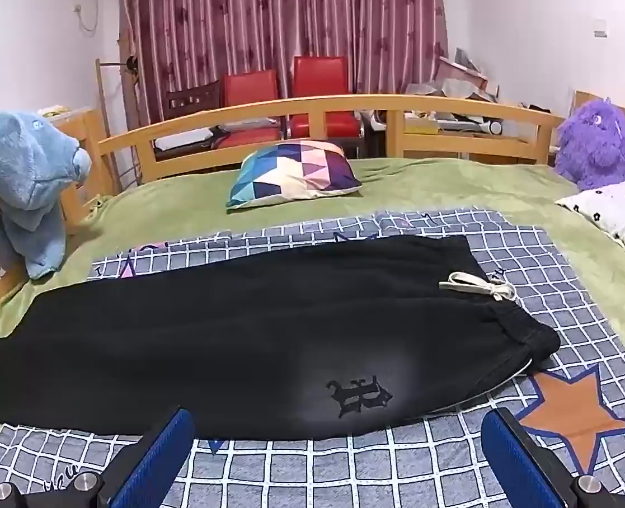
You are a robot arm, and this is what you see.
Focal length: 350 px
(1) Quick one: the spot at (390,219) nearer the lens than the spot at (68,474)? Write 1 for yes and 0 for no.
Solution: 0
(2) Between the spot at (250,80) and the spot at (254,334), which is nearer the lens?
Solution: spot at (254,334)
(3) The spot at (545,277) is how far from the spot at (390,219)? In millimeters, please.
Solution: 359
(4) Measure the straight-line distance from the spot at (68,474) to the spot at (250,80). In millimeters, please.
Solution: 2394
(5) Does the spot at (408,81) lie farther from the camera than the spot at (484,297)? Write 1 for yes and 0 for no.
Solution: 1
